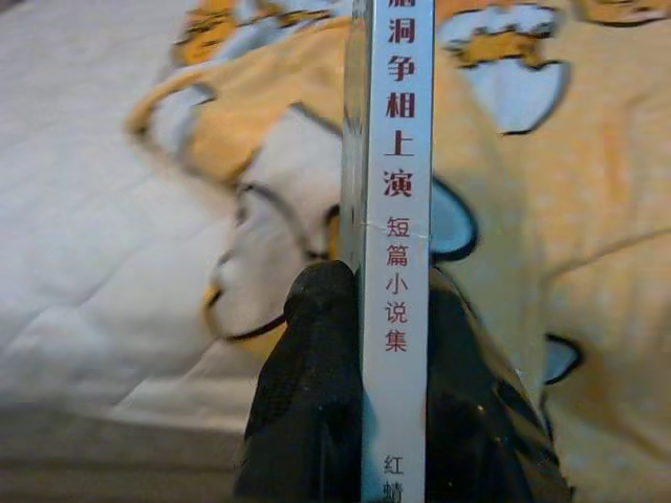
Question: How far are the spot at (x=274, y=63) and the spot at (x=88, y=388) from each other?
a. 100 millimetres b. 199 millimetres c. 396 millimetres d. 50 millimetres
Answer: c

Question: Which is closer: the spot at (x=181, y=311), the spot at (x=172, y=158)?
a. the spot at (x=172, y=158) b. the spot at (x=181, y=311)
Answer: b

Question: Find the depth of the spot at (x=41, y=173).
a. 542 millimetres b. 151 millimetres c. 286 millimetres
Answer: a

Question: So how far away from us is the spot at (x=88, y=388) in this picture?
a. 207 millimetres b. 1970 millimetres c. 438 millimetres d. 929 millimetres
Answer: c

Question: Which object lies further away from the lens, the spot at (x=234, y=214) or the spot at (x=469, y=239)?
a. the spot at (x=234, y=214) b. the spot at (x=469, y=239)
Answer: a

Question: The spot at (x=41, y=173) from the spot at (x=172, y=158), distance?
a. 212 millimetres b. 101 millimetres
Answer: a

